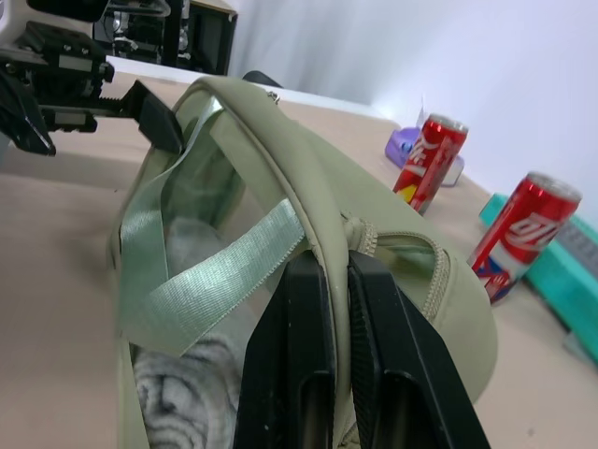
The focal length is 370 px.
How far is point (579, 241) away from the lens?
0.49 meters

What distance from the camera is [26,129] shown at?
17.5 centimetres

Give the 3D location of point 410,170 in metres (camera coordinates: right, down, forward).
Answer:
(0.152, -0.072, 0.490)

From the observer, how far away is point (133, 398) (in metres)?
0.21

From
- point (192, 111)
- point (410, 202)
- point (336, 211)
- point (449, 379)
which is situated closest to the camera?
point (449, 379)

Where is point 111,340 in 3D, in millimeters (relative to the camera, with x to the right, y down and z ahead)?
(-123, 77, 245)

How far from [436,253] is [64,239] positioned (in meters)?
0.31

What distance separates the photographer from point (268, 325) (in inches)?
2.72

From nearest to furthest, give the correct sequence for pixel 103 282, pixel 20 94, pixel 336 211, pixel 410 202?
pixel 336 211 → pixel 20 94 → pixel 103 282 → pixel 410 202

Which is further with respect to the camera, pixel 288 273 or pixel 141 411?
pixel 141 411

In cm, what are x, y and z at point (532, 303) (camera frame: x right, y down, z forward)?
(28.0, 9.2, 43.6)

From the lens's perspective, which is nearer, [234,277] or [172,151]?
[234,277]

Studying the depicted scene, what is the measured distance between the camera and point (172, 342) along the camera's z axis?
4.79 inches

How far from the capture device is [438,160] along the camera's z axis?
1.534 ft

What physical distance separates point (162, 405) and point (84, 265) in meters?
0.15

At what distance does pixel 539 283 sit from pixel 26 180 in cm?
57.4

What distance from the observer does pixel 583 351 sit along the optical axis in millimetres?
379

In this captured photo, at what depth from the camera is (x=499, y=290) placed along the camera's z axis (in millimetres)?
396

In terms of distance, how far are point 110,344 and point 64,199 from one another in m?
0.18

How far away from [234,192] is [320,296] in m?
0.16

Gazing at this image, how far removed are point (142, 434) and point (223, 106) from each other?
172 millimetres

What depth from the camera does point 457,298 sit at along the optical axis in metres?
0.10

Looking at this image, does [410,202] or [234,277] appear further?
[410,202]
